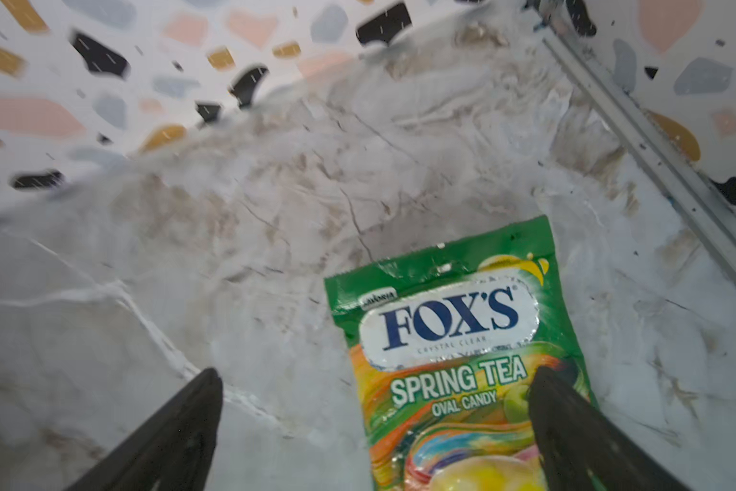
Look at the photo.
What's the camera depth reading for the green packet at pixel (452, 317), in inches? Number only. 7.0
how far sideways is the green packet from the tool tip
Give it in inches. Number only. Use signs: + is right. +1.7
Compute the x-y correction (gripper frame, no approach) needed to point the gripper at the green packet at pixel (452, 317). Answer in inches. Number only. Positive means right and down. +1.7, +1.8
